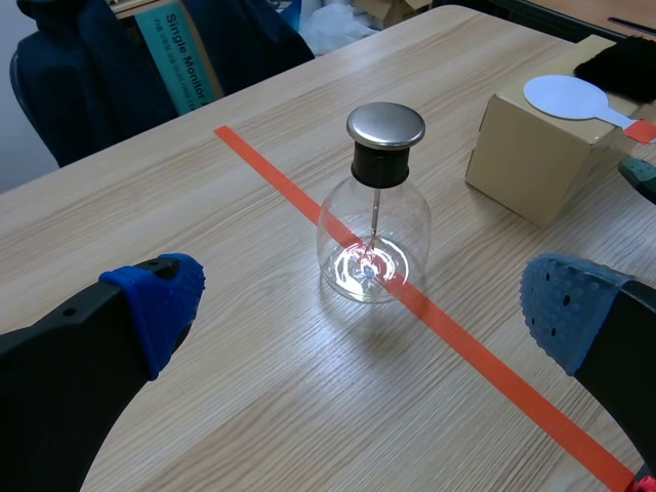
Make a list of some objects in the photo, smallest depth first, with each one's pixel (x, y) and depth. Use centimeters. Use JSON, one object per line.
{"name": "red tape strip", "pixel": [573, 439], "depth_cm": 27.5}
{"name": "clear glass bottle", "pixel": [374, 227], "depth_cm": 29.4}
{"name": "white round paddle", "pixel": [570, 97], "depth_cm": 34.6}
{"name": "black fuzzy cloth", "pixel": [625, 69], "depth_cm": 36.0}
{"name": "cardboard box", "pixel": [531, 162], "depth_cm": 36.2}
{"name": "dark blue jacket", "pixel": [87, 88], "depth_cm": 52.5}
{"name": "cardboard box", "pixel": [164, 30], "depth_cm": 54.5}
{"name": "white plastic bag", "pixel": [329, 28], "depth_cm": 215.6}

